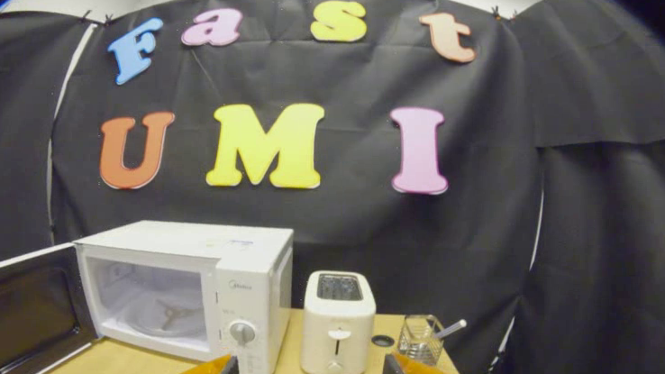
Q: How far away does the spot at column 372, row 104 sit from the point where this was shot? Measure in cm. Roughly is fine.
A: 90 cm
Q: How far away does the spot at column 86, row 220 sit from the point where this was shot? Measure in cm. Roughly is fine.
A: 78 cm
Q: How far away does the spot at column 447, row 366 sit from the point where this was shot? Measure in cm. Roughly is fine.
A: 49 cm
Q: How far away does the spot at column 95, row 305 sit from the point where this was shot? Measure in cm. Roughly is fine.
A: 41 cm
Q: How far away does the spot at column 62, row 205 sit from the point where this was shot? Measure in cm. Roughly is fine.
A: 75 cm
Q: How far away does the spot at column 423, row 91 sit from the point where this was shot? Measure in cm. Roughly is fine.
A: 89 cm
